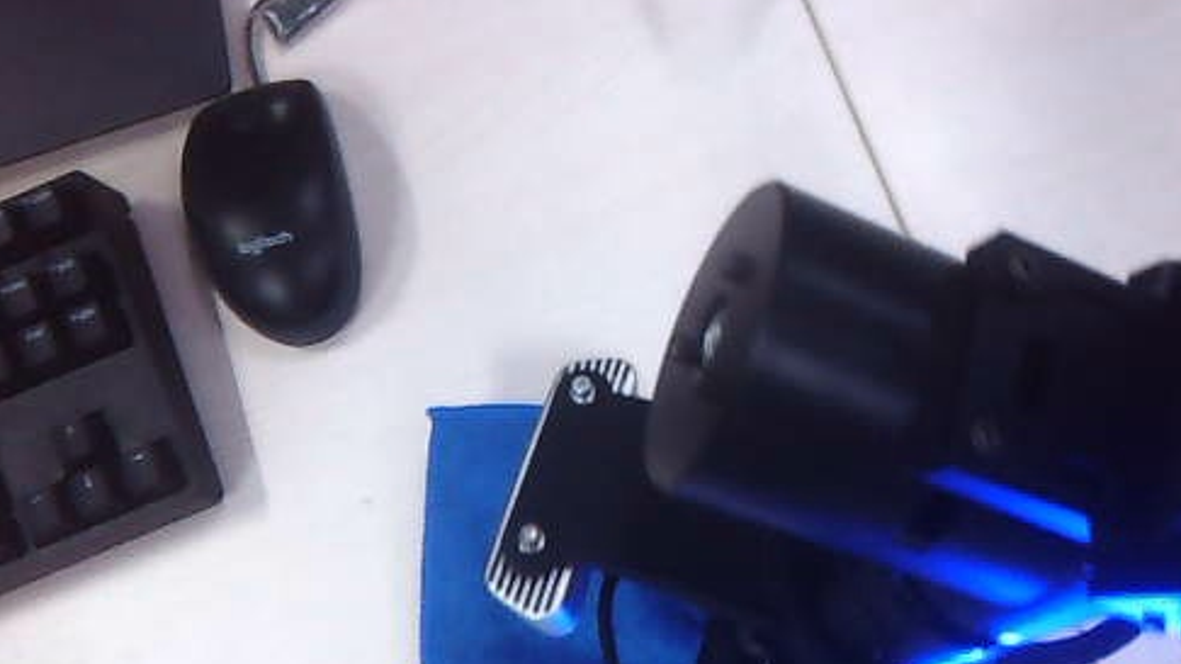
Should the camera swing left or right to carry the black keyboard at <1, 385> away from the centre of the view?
right
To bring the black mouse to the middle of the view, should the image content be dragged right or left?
right
